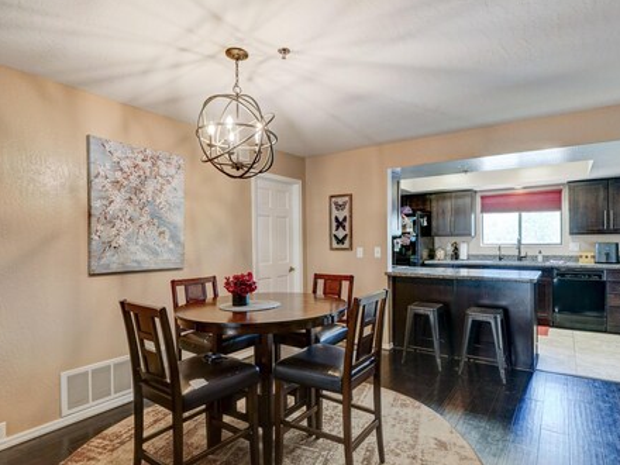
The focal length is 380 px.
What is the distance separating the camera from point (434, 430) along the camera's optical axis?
246 cm

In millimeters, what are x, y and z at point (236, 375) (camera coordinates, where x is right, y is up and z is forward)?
(-384, -755, 2001)

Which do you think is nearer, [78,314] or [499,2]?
[499,2]

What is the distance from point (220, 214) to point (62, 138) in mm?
1495

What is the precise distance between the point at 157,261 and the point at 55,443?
1440 millimetres

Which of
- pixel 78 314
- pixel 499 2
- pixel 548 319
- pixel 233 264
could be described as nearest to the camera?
pixel 499 2

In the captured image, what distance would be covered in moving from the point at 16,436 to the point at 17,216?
4.66 feet

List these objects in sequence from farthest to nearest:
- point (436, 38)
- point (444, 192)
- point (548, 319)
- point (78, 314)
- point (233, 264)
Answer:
1. point (444, 192)
2. point (548, 319)
3. point (233, 264)
4. point (78, 314)
5. point (436, 38)

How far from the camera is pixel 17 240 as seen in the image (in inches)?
103

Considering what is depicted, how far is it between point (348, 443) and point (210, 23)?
2.26m

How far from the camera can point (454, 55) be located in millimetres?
2350

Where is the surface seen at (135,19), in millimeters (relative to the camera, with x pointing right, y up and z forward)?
(-883, 1087, 2060)

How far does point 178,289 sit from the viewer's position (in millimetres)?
3565

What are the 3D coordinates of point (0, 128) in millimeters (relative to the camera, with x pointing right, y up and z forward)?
(-1946, 648, 2572)

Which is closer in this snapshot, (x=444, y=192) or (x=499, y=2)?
(x=499, y=2)

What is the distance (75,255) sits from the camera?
2898 mm

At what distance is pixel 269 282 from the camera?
464 centimetres

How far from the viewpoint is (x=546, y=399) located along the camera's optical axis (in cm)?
289

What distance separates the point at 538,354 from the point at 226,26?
4.32 m

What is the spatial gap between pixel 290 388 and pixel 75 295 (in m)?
1.73

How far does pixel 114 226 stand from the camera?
3105 mm

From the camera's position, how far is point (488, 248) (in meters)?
6.51
